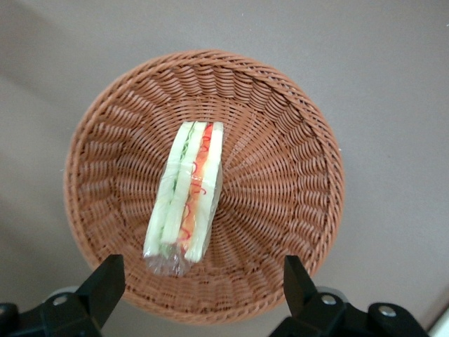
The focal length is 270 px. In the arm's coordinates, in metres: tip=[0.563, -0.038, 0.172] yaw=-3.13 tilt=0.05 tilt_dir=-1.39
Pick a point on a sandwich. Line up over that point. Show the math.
Sandwich: pixel (186, 200)
Where the gripper would land: (212, 221)
Error right in the image ≈ -0.023 m
Error up in the image ≈ 0.019 m
Image right, in the arm's axes = (cos(yaw), sin(yaw)) = (cos(-3.13), sin(-3.13)) = (-1.000, -0.012)
Image up, in the arm's axes = (-sin(yaw), cos(yaw)) = (0.012, -1.000)
Move = error right × image right + error up × image up = -0.023 × (-1.000, -0.012) + 0.019 × (0.012, -1.000) = (0.023, -0.019) m
New position = tip + move = (0.563, -0.038) + (0.023, -0.019) = (0.586, -0.057) m
Length of the move = √(0.023² + (-0.019)²) = 0.030 m
Lined up before the move (within 0.02 m)? 0.030 ≥ 0.02, so no
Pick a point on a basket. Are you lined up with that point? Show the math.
Basket: pixel (280, 175)
Where the gripper would land: (212, 221)
Error right in the image ≈ 0.076 m
Error up in the image ≈ 0.028 m
Image right, in the arm's axes = (cos(yaw), sin(yaw)) = (cos(-3.13), sin(-3.13)) = (-1.000, -0.012)
Image up, in the arm's axes = (-sin(yaw), cos(yaw)) = (0.012, -1.000)
Move = error right × image right + error up × image up = 0.076 × (-1.000, -0.012) + 0.028 × (0.012, -1.000) = (-0.076, -0.029) m
New position = tip + move = (0.563, -0.038) + (-0.076, -0.029) = (0.487, -0.067) m
Length of the move = √((-0.076)² + (-0.029)²) = 0.081 m
Lined up (within 0.02 m)? 0.081 ≥ 0.02, so no
